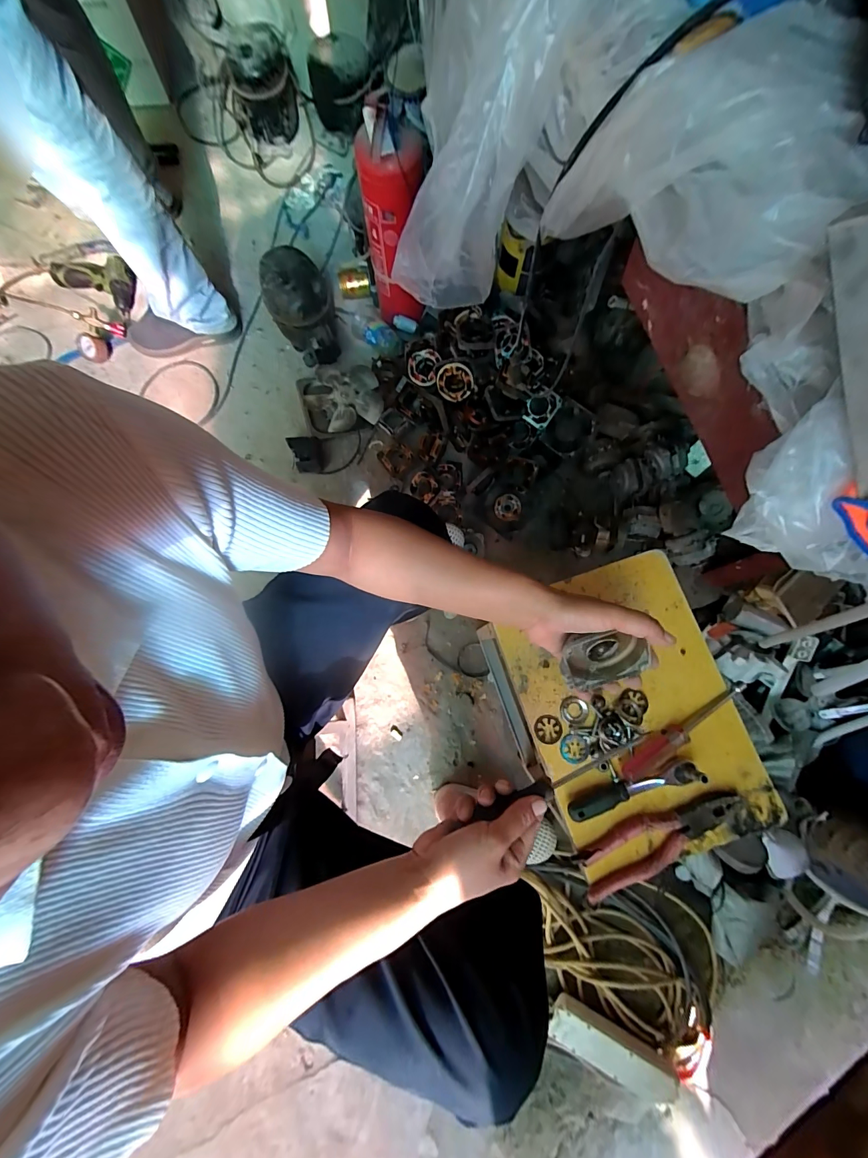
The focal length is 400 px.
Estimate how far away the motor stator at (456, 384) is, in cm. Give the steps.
Opposite edges: (456, 359), (456, 403)
True span parallel to the image plane ≈ 9.7 cm
Span in the image = 403 - 359 = 44 px
Depth = focal length * true span / span in the image = 400 * 9.7 / 44 = 88.2 cm
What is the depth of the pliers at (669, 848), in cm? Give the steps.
Opposite edges: (588, 900), (740, 798)
True span parallel to the image plane ≈ 20.2 cm
Span in the image = sqrt((740 - 588)^2 + (900 - 798)^2) = 183 px
Depth = focal length * true span / span in the image = 400 * 20.2 / 183 = 44.2 cm
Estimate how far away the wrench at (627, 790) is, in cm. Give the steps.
Opposite edges: (568, 812), (701, 770)
True span parallel to the image plane ≈ 15.4 cm
Span in the image = sqrt((701 - 568)^2 + (812 - 770)^2) = 139 px
Depth = focal length * true span / span in the image = 400 * 15.4 / 139 = 44.3 cm
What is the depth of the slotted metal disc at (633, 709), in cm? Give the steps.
Opposite edges: (632, 688), (632, 725)
True span parallel to the image plane ≈ 4.4 cm
Span in the image = 725 - 688 = 37 px
Depth = focal length * true span / span in the image = 400 * 4.4 / 37 = 47.6 cm
